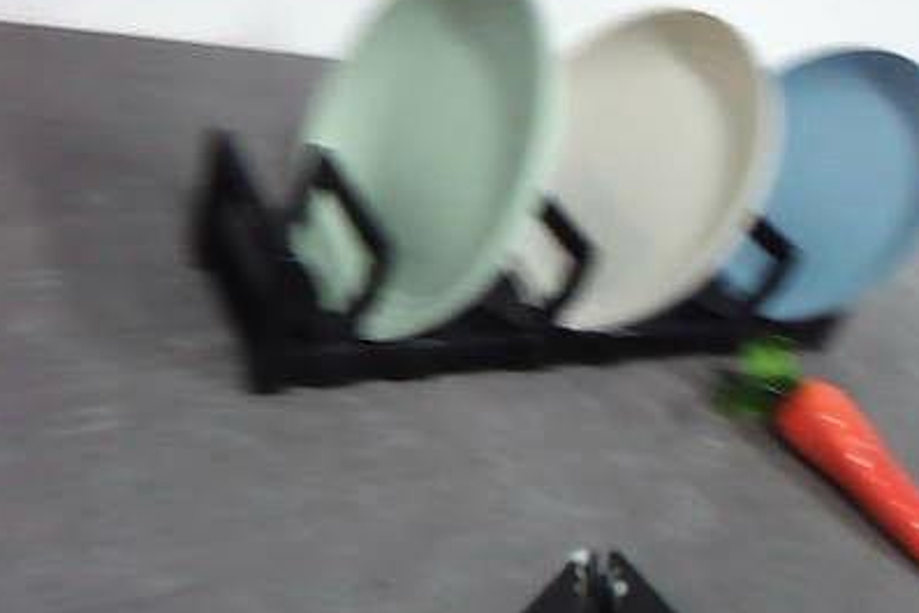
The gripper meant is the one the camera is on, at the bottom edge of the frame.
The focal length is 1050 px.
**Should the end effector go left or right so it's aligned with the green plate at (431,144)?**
left

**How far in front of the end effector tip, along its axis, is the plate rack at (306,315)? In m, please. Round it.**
0.36

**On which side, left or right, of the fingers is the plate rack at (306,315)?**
left

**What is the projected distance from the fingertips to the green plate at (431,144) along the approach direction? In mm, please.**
440

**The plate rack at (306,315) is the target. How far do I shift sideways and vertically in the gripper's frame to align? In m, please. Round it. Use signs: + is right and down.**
(-0.14, 0.08)

